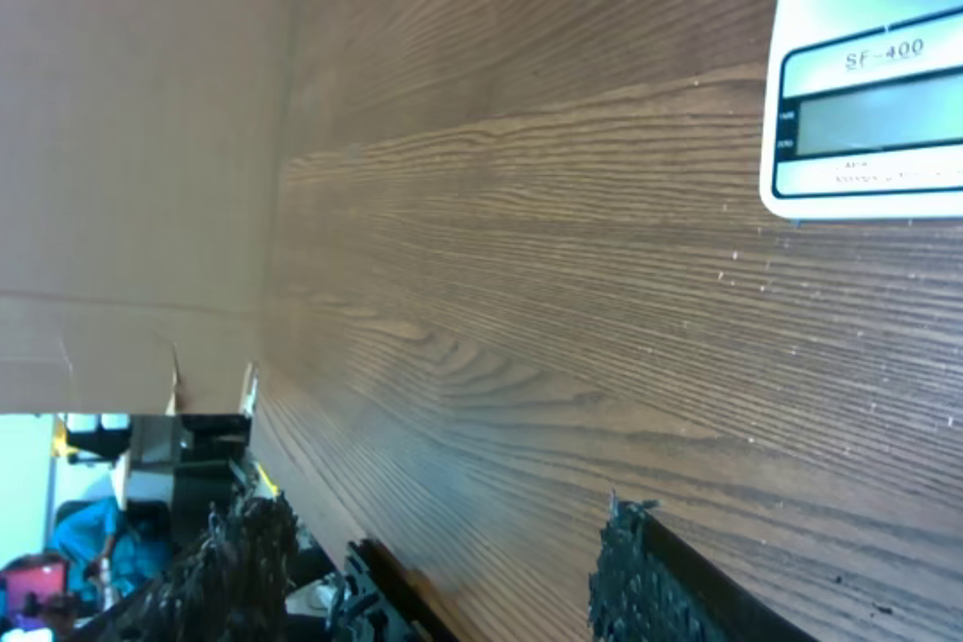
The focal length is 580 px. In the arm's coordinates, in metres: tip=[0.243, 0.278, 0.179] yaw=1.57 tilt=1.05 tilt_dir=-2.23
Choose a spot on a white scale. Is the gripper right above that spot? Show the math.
White scale: at (896, 131)
Spot straight below the gripper: (885, 458)
Error right in the image ≈ 0.017 m
Error up in the image ≈ 0.111 m
Image right, in the arm's axes = (cos(yaw), sin(yaw)) = (cos(1.57), sin(1.57)) = (0.001, 1.000)
Image up, in the arm's axes = (-sin(yaw), cos(yaw)) = (-1.000, 0.001)
Move = error right × image right + error up × image up = 0.017 × (0.001, 1.000) + 0.111 × (-1.000, 0.001) = (-0.111, 0.017) m
Target = tip + move = (0.243, 0.278) + (-0.111, 0.017) = (0.132, 0.295) m
Length of the move = √((-0.111)² + 0.017²) = 0.112 m
Lined up (within 0.02 m)? 0.112 ≥ 0.02, so no
